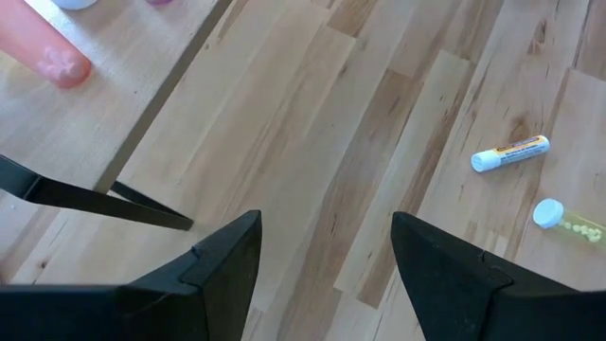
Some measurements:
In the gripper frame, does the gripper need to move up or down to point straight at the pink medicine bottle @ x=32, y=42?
up

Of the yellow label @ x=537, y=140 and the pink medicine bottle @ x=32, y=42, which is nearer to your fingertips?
pink medicine bottle

